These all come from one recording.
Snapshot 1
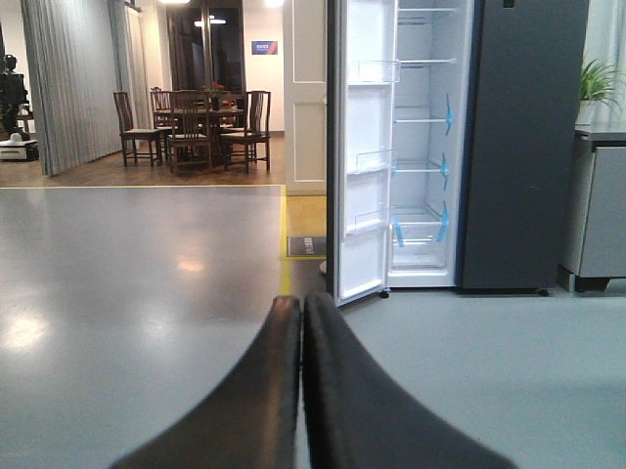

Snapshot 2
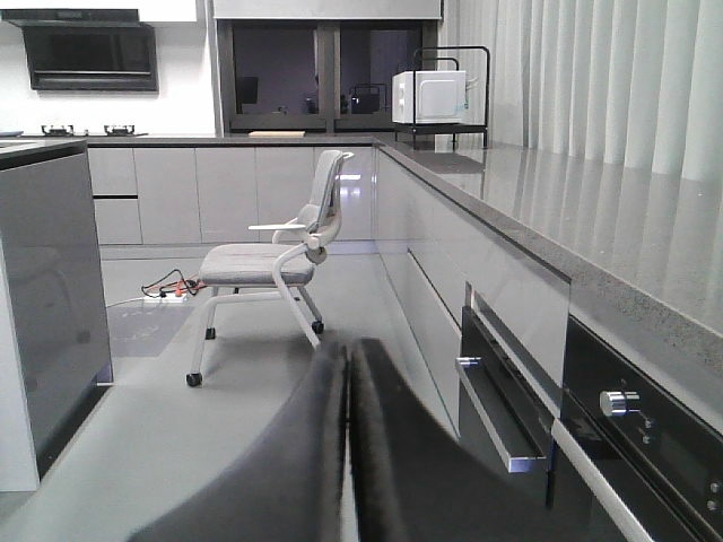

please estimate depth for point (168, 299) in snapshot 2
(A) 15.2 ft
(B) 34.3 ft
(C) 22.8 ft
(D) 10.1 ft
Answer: D
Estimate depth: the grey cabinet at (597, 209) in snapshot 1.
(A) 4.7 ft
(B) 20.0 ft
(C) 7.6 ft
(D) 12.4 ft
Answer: C
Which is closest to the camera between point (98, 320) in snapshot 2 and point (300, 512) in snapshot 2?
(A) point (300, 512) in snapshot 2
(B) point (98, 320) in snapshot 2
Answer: A
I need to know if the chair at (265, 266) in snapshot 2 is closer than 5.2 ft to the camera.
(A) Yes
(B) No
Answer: B
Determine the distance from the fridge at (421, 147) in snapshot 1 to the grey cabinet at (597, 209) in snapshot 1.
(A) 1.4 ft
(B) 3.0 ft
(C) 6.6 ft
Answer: B
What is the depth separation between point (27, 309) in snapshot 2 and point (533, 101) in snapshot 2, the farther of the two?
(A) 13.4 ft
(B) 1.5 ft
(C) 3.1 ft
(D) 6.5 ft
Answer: C
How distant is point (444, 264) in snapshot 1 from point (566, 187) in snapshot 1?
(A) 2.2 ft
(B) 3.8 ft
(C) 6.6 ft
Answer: A
